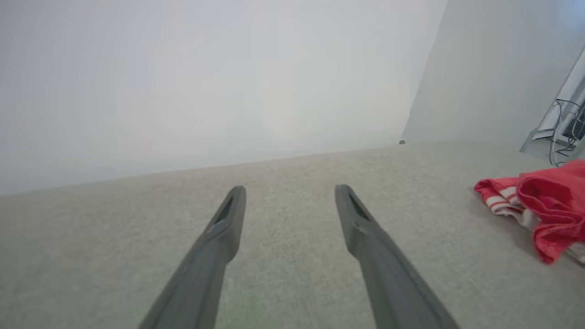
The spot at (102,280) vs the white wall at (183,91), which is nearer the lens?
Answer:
The spot at (102,280).
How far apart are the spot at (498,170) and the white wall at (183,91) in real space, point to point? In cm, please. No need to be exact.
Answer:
54 centimetres.
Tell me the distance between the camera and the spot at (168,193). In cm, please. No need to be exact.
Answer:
25 centimetres.
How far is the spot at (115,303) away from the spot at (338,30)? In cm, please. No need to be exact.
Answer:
52 centimetres.
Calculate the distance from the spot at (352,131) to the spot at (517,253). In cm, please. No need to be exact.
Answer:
45 centimetres.
